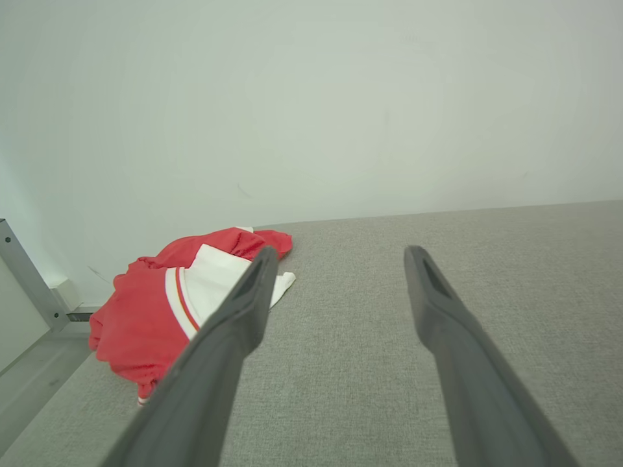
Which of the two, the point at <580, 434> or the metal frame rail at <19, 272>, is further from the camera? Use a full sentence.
Between the point at <580, 434> and the metal frame rail at <19, 272>, the more distant from the lens is the metal frame rail at <19, 272>.
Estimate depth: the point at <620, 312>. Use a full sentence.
In camera coordinates, the point at <620, 312> has a depth of 23.1 cm.
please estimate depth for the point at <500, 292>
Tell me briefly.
The point at <500, 292> sits 27.6 cm from the camera.
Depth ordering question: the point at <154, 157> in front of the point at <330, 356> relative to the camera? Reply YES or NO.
NO.
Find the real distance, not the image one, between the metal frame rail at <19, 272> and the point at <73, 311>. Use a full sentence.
A straight line from the metal frame rail at <19, 272> to the point at <73, 311> would be 17.6 cm long.
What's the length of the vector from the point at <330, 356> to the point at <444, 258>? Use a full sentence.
Taking depth into account, the point at <330, 356> and the point at <444, 258> are 17.6 cm apart.
